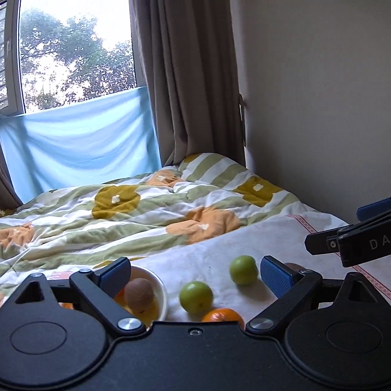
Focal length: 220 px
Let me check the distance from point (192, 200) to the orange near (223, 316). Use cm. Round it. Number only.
75
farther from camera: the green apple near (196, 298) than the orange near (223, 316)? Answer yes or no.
yes
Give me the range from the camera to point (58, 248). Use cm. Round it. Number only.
77
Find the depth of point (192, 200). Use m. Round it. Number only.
1.00
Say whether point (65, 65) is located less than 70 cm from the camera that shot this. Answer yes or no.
no
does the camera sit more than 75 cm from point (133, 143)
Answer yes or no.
yes
